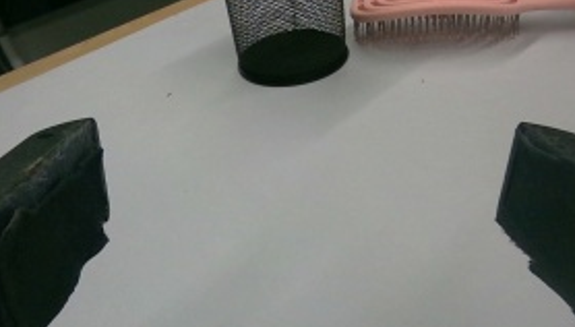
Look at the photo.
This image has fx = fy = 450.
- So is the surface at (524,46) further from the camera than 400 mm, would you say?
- no
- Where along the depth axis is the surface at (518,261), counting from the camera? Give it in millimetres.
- about 175 mm
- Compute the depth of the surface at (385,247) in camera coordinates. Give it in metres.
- about 0.19 m
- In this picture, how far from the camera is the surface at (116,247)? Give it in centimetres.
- about 21 cm
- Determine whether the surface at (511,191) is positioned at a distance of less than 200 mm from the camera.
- yes
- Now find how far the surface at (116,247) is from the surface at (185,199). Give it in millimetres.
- about 41 mm
